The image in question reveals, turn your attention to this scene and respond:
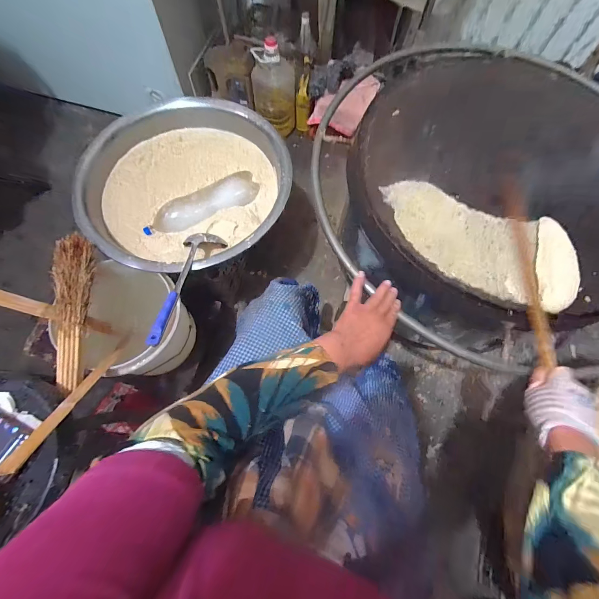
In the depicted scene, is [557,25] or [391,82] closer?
[391,82]

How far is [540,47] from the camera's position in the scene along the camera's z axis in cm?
124.3

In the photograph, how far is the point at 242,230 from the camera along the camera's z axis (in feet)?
2.604

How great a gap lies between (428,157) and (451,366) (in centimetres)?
70.2

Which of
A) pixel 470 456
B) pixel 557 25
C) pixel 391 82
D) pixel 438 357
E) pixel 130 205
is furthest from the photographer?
pixel 557 25

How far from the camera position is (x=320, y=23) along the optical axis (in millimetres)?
1025

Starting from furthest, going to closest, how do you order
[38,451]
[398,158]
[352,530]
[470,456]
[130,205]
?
[470,456]
[130,205]
[398,158]
[38,451]
[352,530]

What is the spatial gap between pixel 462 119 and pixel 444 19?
1.014 m

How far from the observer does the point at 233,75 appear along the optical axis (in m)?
1.108

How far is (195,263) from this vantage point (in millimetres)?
685

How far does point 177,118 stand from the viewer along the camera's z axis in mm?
914

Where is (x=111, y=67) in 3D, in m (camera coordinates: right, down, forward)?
(-1.083, -1.338, 1.722)

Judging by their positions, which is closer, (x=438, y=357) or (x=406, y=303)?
(x=406, y=303)

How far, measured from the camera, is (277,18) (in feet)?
3.854

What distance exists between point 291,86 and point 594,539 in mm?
1380

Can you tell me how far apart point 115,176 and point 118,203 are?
0.276 feet

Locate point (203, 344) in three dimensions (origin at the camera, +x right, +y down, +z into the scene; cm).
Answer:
(-29.8, 13.9, 92.6)

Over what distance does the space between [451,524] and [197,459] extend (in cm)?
90.2

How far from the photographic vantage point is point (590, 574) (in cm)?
28.3

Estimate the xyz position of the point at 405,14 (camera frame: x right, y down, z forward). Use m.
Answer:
(0.409, -1.100, 1.153)

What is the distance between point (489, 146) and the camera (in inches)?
23.31

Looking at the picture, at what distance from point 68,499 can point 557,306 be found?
65.9cm
